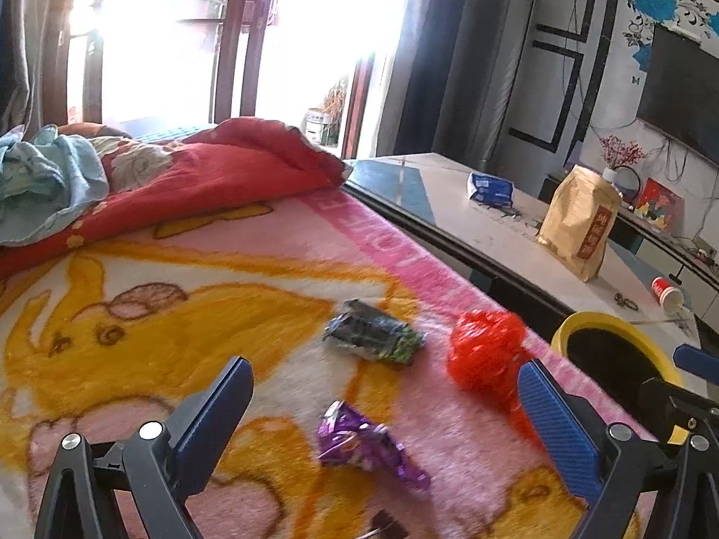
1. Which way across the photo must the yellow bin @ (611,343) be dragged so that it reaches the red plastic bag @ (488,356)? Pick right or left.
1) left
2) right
1) left
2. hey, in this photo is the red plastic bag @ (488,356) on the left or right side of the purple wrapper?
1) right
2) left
1) right
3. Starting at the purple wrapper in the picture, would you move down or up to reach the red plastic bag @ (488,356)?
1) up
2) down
1) up
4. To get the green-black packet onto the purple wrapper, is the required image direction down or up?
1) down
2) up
1) down
